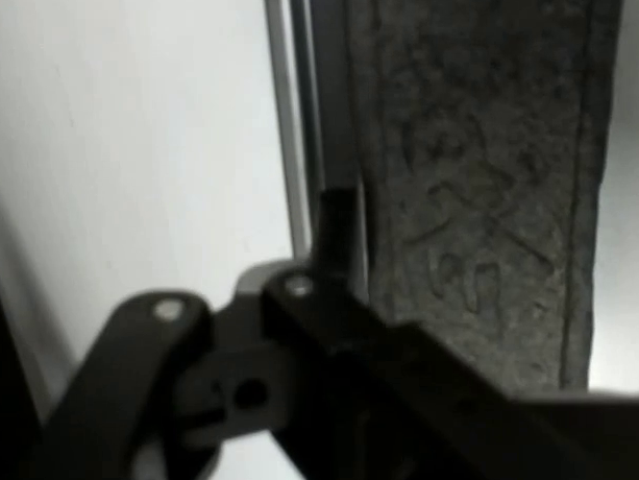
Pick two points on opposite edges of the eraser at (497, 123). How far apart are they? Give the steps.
Physical size ≈ 4.7 cm
Endpoints: (355, 123), (606, 123)
Size in the image = 606 - 355 = 251 px
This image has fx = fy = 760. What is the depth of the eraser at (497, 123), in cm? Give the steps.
Depth = focal length · physical size / size in the image = 760 · 4.7 / 251 = 14.2 cm
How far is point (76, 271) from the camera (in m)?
0.689
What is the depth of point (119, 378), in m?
0.096
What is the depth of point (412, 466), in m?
0.083
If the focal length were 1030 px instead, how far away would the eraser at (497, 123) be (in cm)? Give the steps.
Depth = focal length · physical size / size in the image = 1030 · 4.7 / 251 = 19.3 cm
